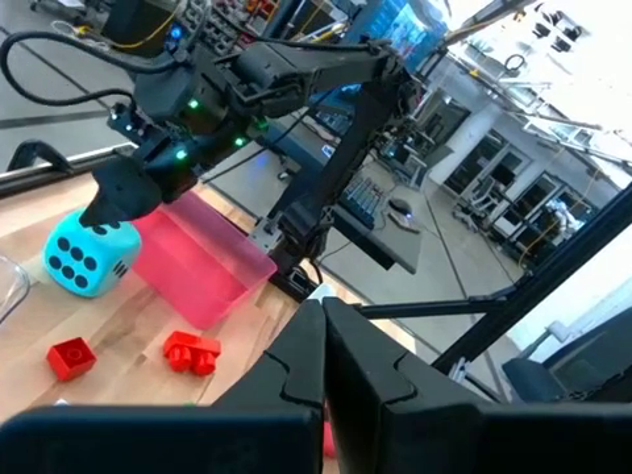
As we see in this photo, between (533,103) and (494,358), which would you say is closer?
(494,358)

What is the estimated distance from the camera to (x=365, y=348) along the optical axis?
3.03 inches

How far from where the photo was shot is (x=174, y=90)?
36.9 centimetres

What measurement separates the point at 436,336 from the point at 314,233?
2.570 meters

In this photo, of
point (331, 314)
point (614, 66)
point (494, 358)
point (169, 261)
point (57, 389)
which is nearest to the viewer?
point (331, 314)

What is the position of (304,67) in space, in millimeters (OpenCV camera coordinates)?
(-12, -179, 452)

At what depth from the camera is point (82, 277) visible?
471 mm

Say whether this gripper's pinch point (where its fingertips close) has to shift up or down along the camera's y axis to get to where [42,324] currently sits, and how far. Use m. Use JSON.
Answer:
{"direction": "down", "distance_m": 0.073}

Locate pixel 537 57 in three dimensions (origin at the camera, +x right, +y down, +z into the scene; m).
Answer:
(2.222, -1.808, 4.458)

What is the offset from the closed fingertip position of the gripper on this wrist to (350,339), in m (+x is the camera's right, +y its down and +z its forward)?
(0.005, -0.001, -0.028)

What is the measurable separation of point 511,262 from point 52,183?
5.178 meters

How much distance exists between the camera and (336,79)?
19.72 inches

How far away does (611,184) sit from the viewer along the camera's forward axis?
4555mm

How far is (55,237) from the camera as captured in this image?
0.460 m

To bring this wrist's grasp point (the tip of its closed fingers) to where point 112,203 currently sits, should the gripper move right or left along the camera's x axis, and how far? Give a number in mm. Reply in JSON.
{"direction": "left", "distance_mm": 210}

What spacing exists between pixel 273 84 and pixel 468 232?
5169 millimetres

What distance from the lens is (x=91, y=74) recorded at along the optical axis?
11.177ft

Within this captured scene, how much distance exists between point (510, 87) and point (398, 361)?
5.221 m

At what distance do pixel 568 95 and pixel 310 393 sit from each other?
5287 millimetres

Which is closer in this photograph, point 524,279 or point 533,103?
point 524,279

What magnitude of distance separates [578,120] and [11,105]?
4.937 metres

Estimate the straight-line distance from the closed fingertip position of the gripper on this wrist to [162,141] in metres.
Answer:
0.387

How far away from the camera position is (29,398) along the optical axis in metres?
0.363

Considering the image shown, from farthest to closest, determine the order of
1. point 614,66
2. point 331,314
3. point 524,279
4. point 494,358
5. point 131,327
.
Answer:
point 614,66 > point 494,358 > point 524,279 > point 131,327 > point 331,314

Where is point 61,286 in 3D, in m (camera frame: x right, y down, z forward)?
(-0.302, 0.058, 0.480)

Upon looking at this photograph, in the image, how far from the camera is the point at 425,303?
78.6cm

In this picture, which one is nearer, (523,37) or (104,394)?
(104,394)
